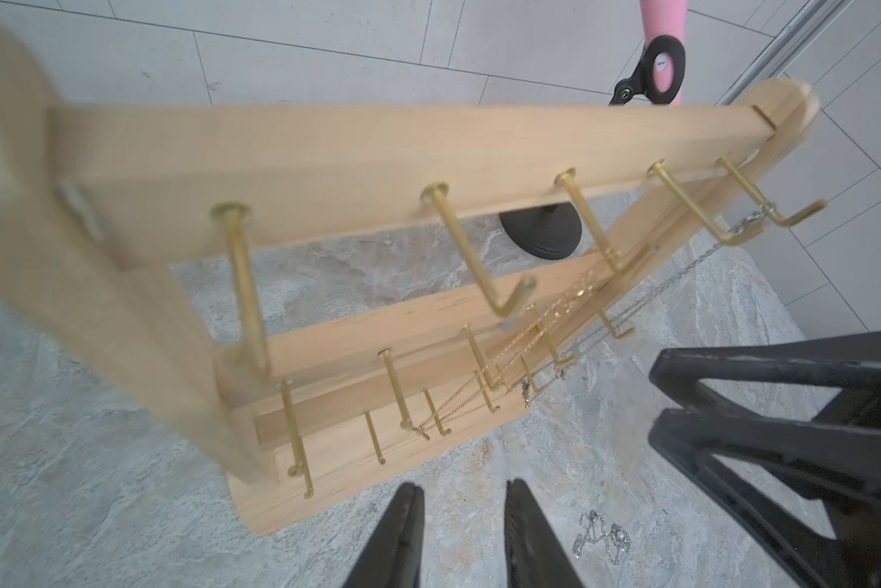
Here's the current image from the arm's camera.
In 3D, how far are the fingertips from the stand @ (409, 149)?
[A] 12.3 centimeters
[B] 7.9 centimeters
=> B
